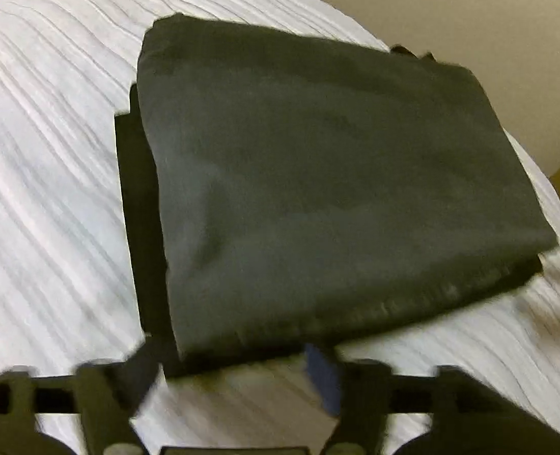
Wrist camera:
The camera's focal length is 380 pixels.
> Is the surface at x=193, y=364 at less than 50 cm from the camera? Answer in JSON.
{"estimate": true}
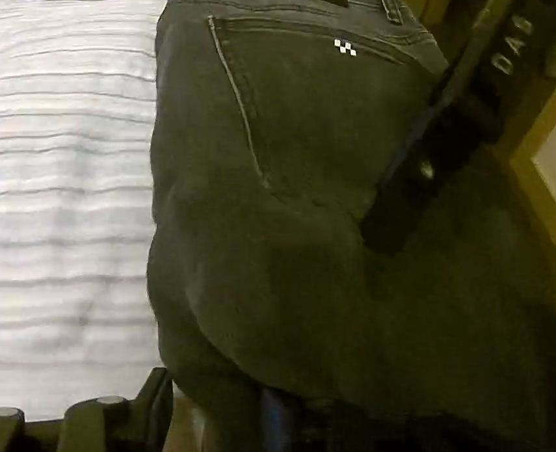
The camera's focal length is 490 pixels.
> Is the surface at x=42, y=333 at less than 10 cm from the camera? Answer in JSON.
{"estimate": false}
